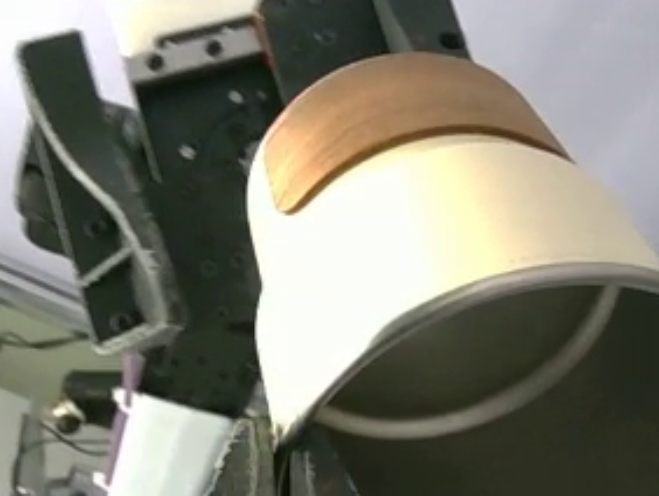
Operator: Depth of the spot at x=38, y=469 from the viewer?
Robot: 35.7in
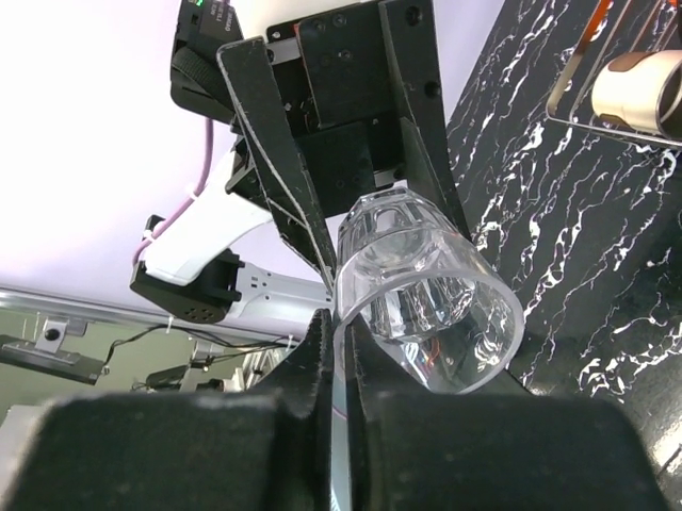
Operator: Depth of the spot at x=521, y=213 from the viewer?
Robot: 23.2in
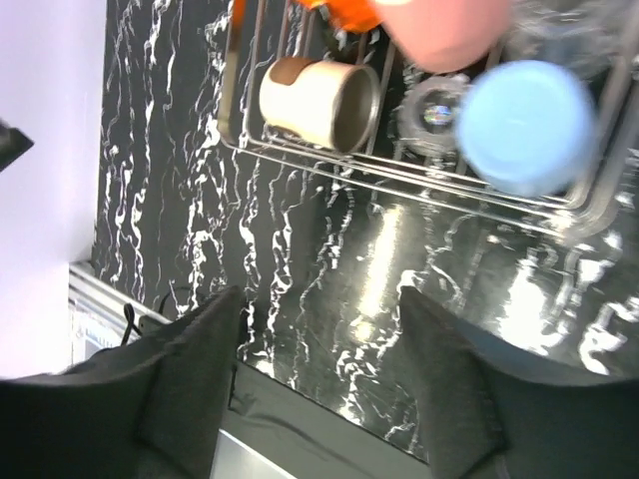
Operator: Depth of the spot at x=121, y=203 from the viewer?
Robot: 24.3in
